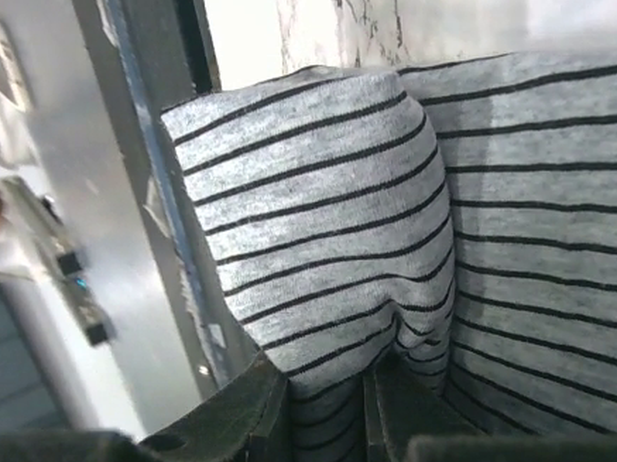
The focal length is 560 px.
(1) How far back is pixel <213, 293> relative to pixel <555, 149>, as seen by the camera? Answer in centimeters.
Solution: 21.1 centimetres
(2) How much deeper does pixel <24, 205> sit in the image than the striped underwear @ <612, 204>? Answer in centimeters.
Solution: 85.2 centimetres
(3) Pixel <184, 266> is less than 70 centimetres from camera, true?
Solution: Yes
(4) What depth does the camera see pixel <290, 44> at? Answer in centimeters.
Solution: 14.5 centimetres
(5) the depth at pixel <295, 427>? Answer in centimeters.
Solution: 9.8 centimetres
